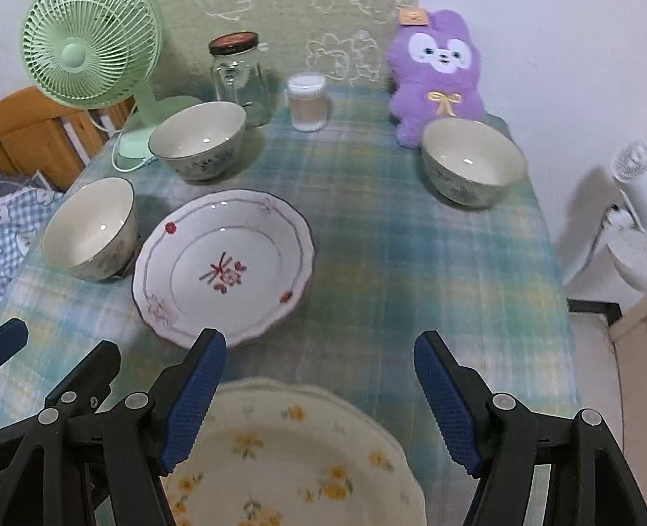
<question>how far is the red-patterned plate at pixel 223,266 from the spot at 230,258 in real life
Measure in cm.</question>
<answer>Approx. 1.2 centimetres</answer>
<question>In this photo, does the red-patterned plate at pixel 223,266 lie less than 20 centimetres from the point the shot was taken from?</question>
<answer>No</answer>
<question>checking depth order, the spot at 392,338 or the spot at 162,427 nearer the camera?</question>
<answer>The spot at 162,427</answer>
